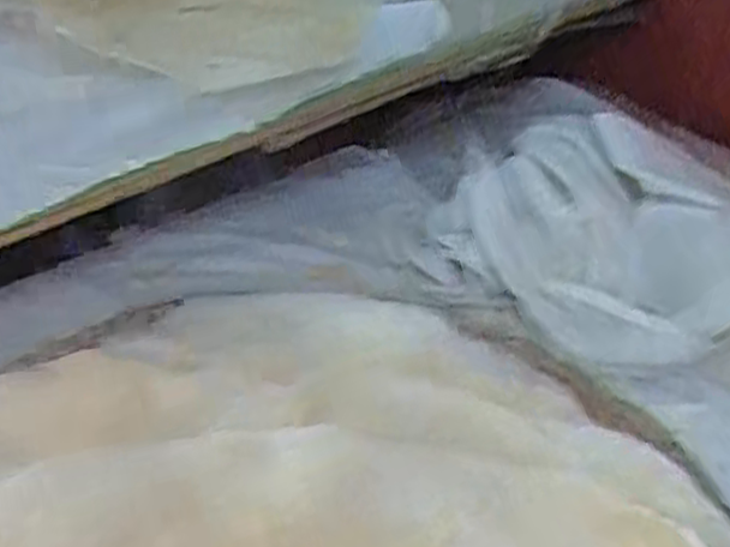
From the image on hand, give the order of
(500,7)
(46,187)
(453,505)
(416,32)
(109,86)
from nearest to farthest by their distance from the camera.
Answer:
(453,505)
(46,187)
(109,86)
(416,32)
(500,7)

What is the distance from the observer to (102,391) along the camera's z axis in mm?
688

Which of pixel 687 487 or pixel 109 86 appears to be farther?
pixel 109 86

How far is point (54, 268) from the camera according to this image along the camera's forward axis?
2.739 ft

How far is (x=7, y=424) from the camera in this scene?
0.657 meters

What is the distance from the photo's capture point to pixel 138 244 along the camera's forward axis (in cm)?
88.1

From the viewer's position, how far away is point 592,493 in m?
0.622

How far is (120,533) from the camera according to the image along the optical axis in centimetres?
57.5

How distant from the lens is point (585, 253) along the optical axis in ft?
2.491

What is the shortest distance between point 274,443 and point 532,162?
0.388m

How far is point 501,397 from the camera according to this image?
2.278 feet

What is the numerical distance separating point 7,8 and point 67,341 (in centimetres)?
35.5

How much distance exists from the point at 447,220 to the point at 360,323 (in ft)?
0.496

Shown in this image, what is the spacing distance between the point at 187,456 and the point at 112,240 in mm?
330

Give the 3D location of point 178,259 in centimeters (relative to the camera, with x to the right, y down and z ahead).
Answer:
(-19.2, -1.4, 86.9)

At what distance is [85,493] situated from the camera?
596 mm

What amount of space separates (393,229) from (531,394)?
25.5cm

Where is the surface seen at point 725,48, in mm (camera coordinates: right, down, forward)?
(424, -266, 1044)

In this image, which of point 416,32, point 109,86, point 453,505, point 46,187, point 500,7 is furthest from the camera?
point 500,7

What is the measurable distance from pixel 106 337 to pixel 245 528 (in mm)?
246

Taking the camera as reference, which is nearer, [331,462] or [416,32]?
[331,462]

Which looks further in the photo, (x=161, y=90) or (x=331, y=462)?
(x=161, y=90)

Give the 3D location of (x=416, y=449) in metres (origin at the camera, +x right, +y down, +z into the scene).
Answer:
(0.038, 0.131, 0.645)
